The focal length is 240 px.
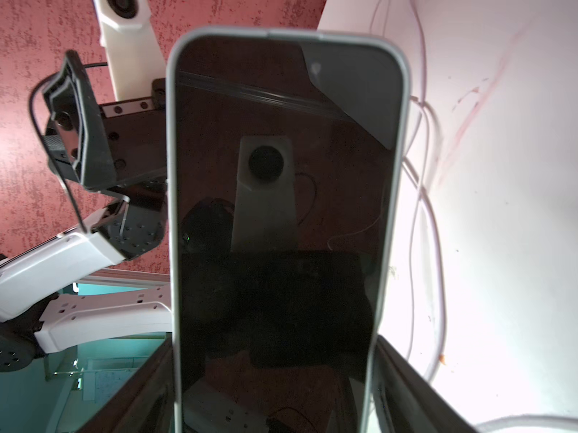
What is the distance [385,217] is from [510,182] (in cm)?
13.7

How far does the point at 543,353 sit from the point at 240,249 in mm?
173

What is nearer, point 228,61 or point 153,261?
point 228,61

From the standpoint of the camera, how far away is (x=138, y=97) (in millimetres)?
188

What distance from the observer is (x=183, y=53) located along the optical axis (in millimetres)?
68

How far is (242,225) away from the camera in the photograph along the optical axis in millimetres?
81

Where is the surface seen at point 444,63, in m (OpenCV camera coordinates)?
(0.133, -0.123, 0.219)

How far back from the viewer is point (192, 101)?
0.072 m

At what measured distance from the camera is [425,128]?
0.741 ft

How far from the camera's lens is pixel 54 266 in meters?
0.267

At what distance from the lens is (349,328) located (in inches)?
3.55

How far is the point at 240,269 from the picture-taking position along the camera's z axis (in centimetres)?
8.3

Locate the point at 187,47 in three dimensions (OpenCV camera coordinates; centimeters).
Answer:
(-3.0, -4.6, 6.8)

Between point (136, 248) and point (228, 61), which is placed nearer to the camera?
point (228, 61)

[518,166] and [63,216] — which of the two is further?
[63,216]

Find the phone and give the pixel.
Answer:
[284,224]

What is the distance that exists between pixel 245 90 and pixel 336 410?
4.36 inches
